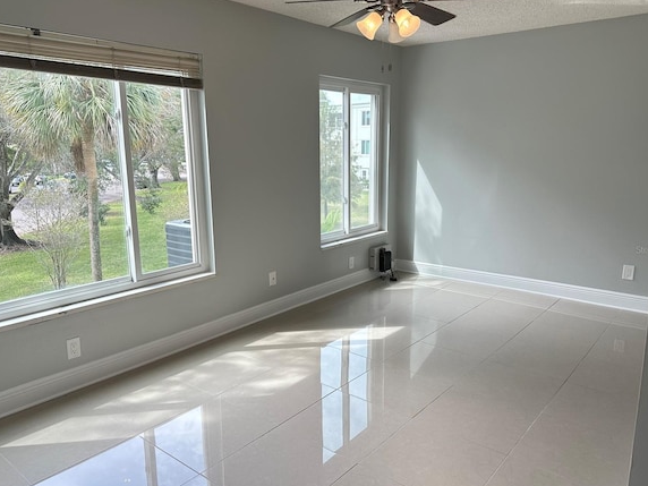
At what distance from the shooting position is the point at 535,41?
4.40m

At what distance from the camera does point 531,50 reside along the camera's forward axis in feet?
14.5

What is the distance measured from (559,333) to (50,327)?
11.7 ft

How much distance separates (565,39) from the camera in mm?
4247

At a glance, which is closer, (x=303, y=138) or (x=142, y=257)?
(x=142, y=257)

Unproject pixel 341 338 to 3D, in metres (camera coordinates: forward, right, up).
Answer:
(3.67, 0.13, -0.73)

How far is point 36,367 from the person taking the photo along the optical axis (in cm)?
271

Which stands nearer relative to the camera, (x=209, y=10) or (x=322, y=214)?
(x=209, y=10)

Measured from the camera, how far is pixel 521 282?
4.83m

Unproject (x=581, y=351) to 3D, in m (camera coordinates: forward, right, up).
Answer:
(3.42, 1.83, -0.77)

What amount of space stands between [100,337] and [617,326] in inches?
153

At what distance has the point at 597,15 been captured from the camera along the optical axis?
3.92 metres

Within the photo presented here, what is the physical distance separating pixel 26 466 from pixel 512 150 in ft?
14.7

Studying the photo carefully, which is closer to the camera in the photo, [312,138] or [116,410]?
[116,410]

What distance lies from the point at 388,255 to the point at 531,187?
1581mm

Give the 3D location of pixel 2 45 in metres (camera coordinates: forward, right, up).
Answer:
(2.42, -1.63, 1.00)

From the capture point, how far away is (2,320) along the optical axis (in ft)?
8.56

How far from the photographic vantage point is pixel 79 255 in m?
2.97

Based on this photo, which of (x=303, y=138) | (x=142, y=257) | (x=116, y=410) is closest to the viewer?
(x=116, y=410)

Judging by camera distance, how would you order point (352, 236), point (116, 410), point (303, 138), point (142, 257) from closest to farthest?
point (116, 410)
point (142, 257)
point (303, 138)
point (352, 236)

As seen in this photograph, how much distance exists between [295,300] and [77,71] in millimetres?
2505

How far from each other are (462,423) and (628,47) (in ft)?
11.2

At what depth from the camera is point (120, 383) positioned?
2.96 m
